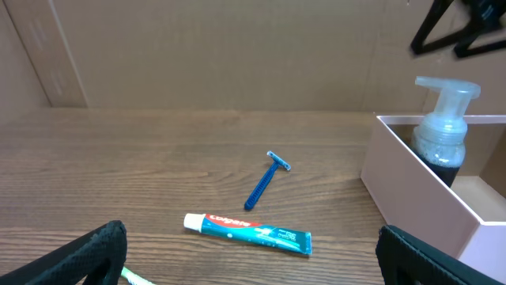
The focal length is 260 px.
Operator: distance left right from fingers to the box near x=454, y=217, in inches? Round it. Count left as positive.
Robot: -6
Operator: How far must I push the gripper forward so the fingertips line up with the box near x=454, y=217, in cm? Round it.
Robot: 9
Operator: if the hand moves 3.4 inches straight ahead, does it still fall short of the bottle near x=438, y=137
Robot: Yep
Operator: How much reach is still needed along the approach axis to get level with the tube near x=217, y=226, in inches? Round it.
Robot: 6
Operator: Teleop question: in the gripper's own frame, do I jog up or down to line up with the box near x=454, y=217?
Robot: down
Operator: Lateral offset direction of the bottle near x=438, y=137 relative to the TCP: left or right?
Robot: right
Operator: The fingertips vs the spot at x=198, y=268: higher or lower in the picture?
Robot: Higher
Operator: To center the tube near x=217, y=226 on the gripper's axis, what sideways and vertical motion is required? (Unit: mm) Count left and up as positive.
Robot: (+41, -136)
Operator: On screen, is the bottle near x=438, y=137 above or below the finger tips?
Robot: Above
